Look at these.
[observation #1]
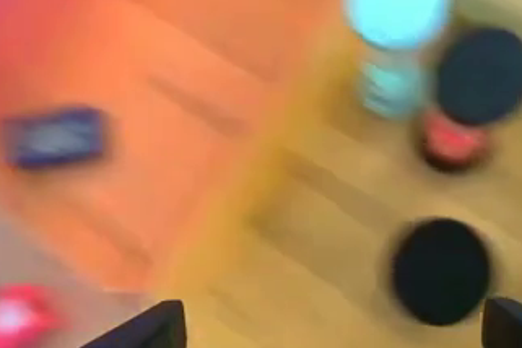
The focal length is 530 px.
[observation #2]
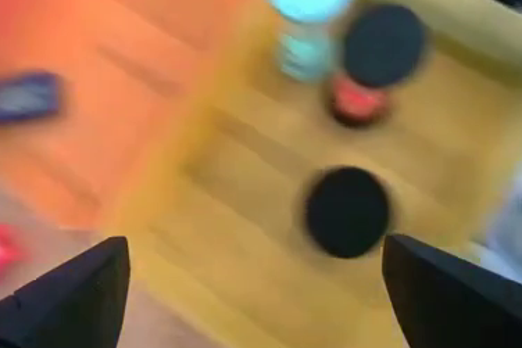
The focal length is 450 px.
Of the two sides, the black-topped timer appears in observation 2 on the right.
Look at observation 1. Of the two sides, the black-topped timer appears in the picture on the right.
